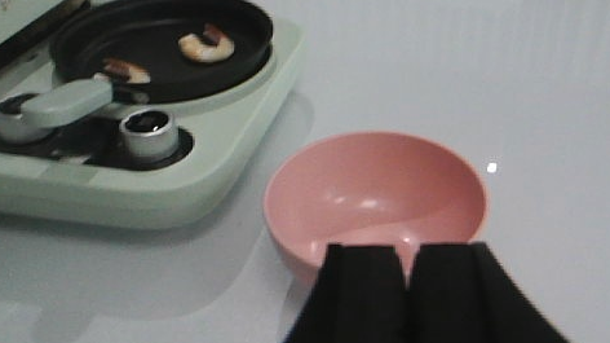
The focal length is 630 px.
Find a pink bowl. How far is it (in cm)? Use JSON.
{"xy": [394, 189], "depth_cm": 45.0}
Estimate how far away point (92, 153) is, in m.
0.401
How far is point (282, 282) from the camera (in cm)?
39.8
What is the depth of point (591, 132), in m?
0.553
